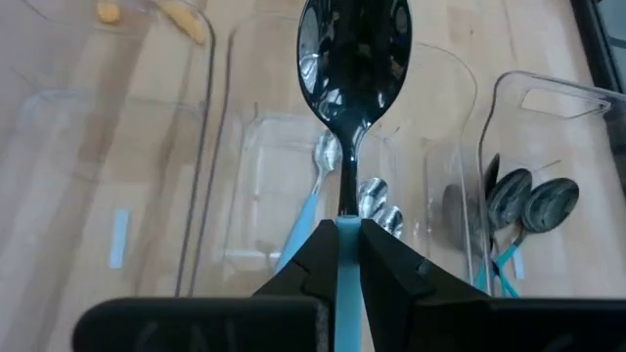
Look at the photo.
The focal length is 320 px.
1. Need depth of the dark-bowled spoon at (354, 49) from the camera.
The z-distance from the camera to the dark-bowled spoon at (354, 49) is 10.4 cm.
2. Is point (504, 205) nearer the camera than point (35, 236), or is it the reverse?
Out of point (504, 205) and point (35, 236), closest to the camera is point (35, 236).
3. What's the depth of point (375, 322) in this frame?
Point (375, 322) lies at roughly 8.1 cm from the camera.
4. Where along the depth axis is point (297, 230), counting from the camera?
As far as I can tell, point (297, 230) is 26.0 cm from the camera.
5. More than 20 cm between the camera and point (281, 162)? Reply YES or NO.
YES
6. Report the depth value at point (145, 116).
Measured from the camera, point (145, 116) is 27.0 cm away.
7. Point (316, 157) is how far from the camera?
The depth of point (316, 157) is 28.5 cm.
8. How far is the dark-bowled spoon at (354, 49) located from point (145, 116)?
Between the dark-bowled spoon at (354, 49) and point (145, 116), the distance is 22.9 cm.
